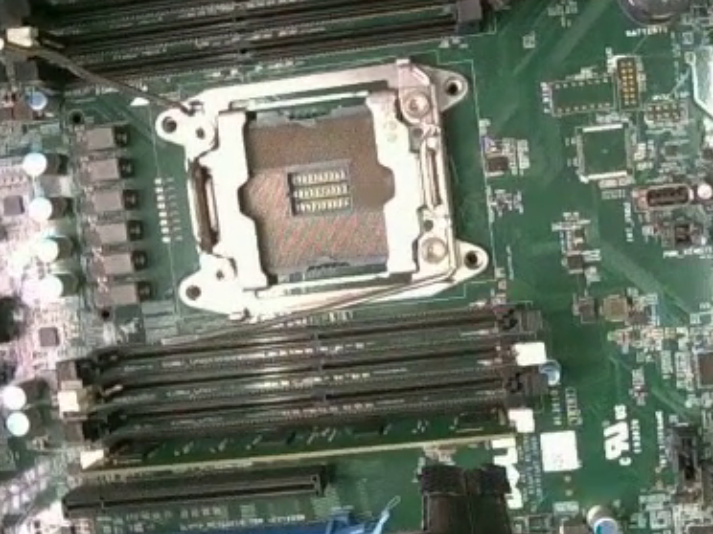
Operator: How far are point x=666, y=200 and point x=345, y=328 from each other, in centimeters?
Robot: I'd say 11 cm.
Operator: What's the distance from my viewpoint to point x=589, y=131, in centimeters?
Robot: Maybe 23 cm.
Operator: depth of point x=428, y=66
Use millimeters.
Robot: 239 mm.
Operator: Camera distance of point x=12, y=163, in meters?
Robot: 0.27 m from the camera.
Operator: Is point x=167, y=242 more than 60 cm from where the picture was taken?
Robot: no
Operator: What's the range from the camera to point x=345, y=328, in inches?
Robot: Close to 10 in.
